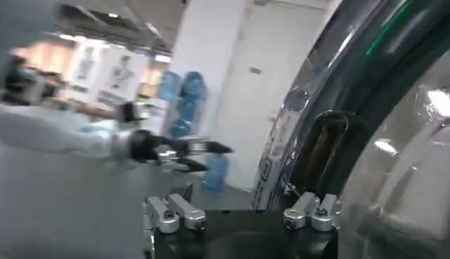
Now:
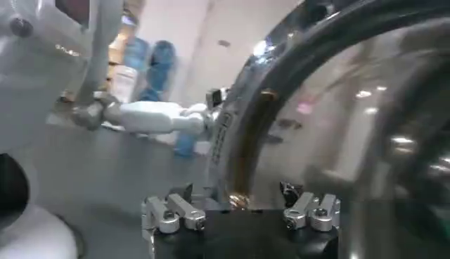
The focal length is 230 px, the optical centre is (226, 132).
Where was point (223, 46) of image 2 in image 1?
[255, 74]
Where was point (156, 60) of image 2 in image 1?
[185, 91]
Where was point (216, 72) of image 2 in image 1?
[247, 101]
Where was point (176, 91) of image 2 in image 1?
[207, 121]
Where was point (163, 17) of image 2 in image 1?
[194, 49]
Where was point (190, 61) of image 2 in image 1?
[220, 91]
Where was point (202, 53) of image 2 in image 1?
[232, 82]
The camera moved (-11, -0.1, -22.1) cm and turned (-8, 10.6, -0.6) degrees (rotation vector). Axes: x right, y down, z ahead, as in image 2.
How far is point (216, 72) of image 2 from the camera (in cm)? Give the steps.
Same point in image 1: (247, 101)
Lens distortion: small
Without the rotation = (247, 101) rotated by (8, -10.6, 0.6) degrees = (205, 67)
Parallax in x = 205 - 216 = -11 px
Pixels from centre = 205 - 226 = -21 px
Depth = (focal length × move right - pixels from centre × move ahead) / parallax = (230 × (-11) - (-21) × (-22.1)) / (-11) = (-2530 - 464.1) / (-11) = -2994.1 / (-11) = 272.2 cm
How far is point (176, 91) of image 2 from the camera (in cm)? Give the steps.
Same point in image 1: (207, 121)
Lens distortion: small
Without the rotation = (207, 121) rotated by (8, -10.6, 0.6) degrees = (162, 87)
Parallax in x = 162 - 176 = -14 px
Pixels from centre = 162 - 226 = -64 px
Depth = (focal length × move right - pixels from centre × move ahead) / parallax = (230 × (-11) - (-64) × (-22.1)) / (-14) = (-2530 - 1414.4) / (-14) = -3944.4 / (-14) = 281.7 cm
